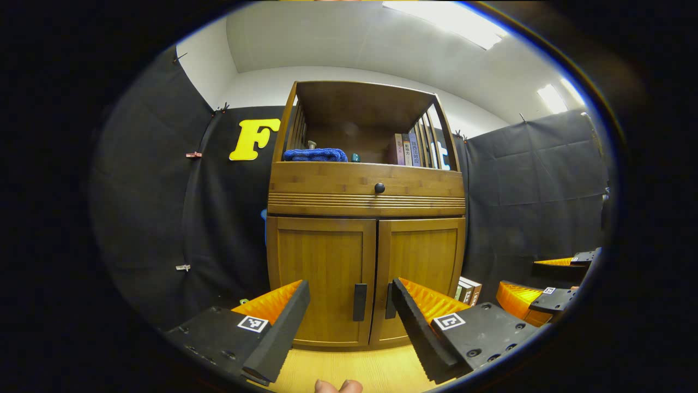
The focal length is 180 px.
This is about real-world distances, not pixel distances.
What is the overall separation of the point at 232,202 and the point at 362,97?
0.865 metres

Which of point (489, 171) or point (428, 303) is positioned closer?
point (428, 303)

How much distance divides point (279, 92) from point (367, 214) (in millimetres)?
1263

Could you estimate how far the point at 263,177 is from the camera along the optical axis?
2.707 ft

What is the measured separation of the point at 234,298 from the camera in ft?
2.352

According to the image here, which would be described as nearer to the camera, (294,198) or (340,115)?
(294,198)

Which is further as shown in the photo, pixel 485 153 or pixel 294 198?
pixel 485 153

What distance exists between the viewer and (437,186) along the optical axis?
0.453m

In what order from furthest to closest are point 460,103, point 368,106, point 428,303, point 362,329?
point 460,103 → point 368,106 → point 362,329 → point 428,303

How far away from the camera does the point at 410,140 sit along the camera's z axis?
2.401 ft

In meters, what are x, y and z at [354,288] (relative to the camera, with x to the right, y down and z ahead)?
(0.016, 0.268, 0.408)

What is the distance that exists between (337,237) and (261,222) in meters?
0.555

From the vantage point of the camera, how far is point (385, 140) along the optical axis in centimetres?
89.1

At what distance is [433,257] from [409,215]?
0.163 m

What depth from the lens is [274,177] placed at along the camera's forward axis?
1.407 ft

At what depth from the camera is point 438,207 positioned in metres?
0.441

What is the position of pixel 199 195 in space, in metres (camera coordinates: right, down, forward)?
(-0.828, -0.024, 0.715)

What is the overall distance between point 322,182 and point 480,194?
3.913ft

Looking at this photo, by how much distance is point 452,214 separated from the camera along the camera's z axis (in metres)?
0.440

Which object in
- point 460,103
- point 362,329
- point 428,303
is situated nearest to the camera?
point 428,303

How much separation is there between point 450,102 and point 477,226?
177.9 cm

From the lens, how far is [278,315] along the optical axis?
0.264ft

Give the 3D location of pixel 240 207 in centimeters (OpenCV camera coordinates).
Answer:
(-56.0, 4.8, 78.2)
